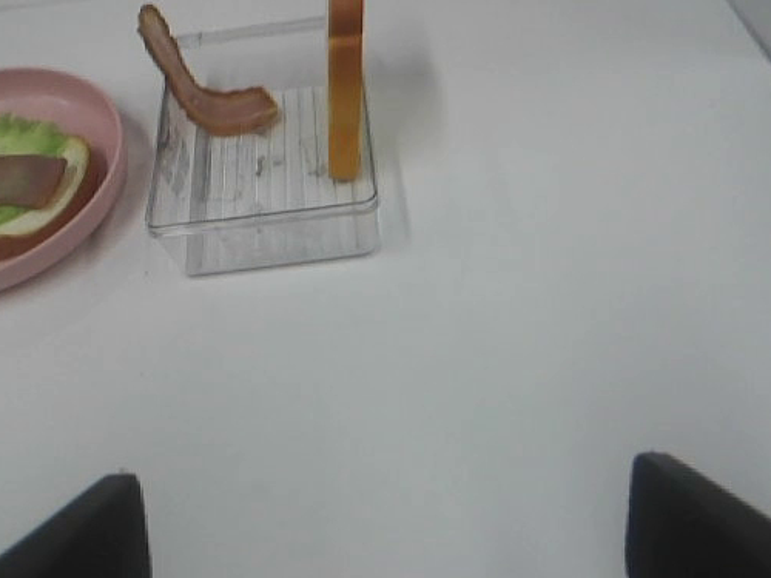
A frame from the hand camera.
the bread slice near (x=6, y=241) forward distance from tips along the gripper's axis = 35.9 centimetres
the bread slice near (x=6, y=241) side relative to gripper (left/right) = left
